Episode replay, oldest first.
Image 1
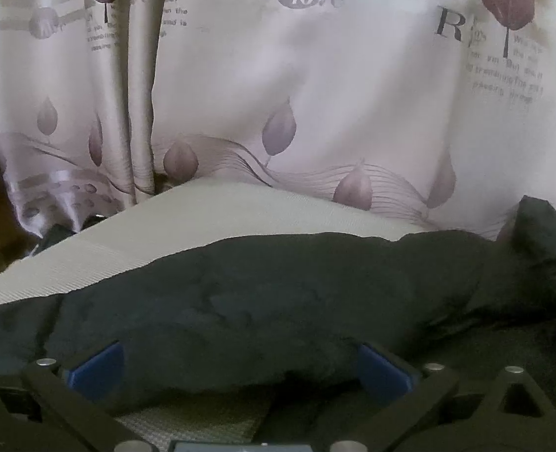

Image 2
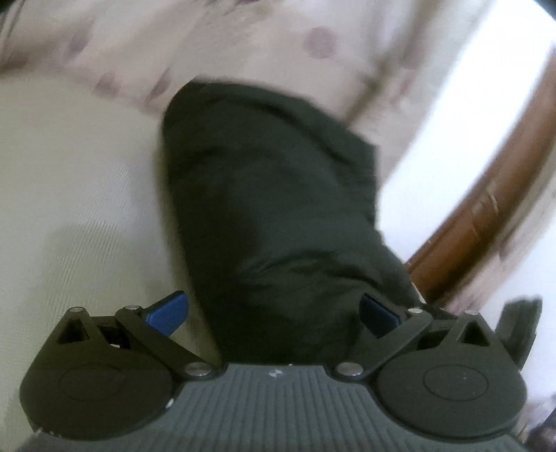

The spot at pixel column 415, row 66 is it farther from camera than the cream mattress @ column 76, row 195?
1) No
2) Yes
2) Yes
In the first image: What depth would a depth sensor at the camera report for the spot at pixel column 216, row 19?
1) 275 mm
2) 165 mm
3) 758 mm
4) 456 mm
4) 456 mm
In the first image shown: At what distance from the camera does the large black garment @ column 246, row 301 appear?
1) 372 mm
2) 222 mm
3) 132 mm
2) 222 mm
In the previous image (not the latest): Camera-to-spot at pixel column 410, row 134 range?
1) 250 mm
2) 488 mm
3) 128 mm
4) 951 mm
2) 488 mm
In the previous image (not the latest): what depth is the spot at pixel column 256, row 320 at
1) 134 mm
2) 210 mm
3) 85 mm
2) 210 mm
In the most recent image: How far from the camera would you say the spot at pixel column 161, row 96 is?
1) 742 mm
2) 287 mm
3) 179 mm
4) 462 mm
4) 462 mm
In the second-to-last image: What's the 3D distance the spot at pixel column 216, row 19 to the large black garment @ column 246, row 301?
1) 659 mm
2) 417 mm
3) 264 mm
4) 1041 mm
2) 417 mm
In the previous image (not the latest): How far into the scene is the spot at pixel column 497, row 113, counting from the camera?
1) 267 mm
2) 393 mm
2) 393 mm
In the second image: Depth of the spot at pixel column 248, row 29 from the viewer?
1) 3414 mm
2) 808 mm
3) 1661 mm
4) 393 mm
4) 393 mm
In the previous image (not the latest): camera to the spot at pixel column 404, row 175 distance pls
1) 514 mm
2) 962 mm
1) 514 mm
